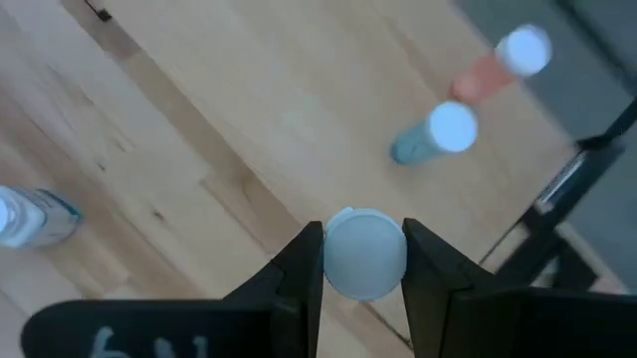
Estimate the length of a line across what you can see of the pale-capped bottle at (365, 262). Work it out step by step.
True size ≈ 2.7 cm
Edges: (365, 208), (365, 300)
Apparent size = 300 − 208 = 92 px
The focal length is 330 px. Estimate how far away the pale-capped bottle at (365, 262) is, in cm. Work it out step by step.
Distance from the camera = focal length × true size ÷ apparent size = 330 × 2.7 ÷ 92 = 9.7 cm
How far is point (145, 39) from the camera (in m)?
0.206
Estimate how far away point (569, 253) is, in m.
0.368
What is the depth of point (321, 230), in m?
0.098
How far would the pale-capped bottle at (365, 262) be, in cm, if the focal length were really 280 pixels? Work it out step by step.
Distance from the camera = focal length × true size ÷ apparent size = 280 × 2.7 ÷ 92 = 8.2 cm
